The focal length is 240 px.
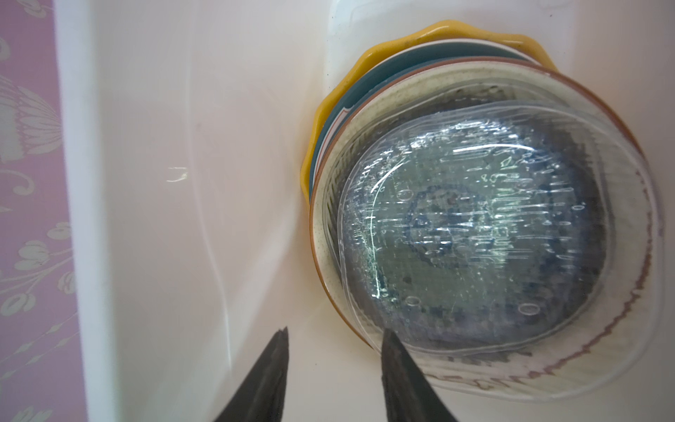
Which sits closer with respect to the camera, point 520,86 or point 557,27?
point 520,86

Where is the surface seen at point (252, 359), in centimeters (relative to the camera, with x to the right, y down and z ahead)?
(-8.6, 14.9, 24.8)

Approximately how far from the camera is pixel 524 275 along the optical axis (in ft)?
0.46

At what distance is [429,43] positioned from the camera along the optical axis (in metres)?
0.15

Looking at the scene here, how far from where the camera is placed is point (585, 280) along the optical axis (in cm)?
12.9

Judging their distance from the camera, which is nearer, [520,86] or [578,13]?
[520,86]

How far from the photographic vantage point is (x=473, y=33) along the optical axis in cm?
14.5

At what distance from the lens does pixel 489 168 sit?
13.9 centimetres

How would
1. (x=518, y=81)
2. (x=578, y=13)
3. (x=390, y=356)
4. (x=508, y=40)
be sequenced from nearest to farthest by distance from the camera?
(x=390, y=356)
(x=518, y=81)
(x=508, y=40)
(x=578, y=13)

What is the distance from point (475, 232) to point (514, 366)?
77mm

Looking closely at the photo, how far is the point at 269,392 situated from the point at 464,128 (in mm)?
149

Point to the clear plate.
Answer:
(475, 225)

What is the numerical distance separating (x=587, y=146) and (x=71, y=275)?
1.464 feet

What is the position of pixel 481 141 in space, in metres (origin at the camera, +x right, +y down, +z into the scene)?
(0.084, -0.035, 0.135)

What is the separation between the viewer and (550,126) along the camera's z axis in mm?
121

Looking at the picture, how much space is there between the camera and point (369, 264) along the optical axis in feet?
0.54

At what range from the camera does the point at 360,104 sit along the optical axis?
6.22 inches

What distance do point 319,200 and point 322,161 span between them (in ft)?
0.08
